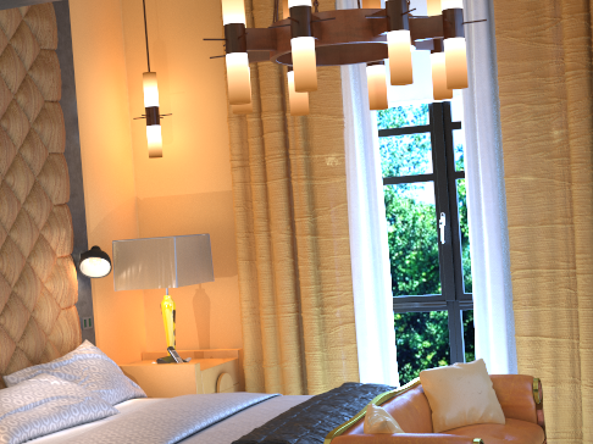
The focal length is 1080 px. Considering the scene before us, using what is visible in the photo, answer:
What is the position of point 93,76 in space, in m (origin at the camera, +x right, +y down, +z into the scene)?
(-1.26, -0.90, 6.73)

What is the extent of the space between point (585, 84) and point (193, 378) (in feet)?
8.95

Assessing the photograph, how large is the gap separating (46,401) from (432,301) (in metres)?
2.53

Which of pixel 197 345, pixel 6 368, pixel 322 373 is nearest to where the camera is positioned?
pixel 6 368

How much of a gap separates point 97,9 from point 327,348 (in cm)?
256

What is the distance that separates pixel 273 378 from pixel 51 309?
1.43 metres

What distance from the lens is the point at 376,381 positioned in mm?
6390

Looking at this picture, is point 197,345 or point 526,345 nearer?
point 526,345

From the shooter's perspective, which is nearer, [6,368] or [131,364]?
[6,368]

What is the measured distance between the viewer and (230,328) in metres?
6.89

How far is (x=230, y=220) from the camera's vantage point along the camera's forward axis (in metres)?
6.87

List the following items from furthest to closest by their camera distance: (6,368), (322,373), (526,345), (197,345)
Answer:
1. (197,345)
2. (322,373)
3. (526,345)
4. (6,368)

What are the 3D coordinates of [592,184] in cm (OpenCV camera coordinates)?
(160, -20, 586)

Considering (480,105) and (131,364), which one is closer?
(480,105)

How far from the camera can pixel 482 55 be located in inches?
241

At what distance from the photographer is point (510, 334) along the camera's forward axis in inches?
243

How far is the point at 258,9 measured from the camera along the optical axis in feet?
21.4

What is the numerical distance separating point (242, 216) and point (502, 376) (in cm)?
200

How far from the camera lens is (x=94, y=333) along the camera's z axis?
642 centimetres

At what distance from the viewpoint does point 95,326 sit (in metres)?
6.54

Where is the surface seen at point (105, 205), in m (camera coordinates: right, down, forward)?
(-1.19, -0.10, 6.75)

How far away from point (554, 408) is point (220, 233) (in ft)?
7.64

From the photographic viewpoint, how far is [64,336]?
605 cm
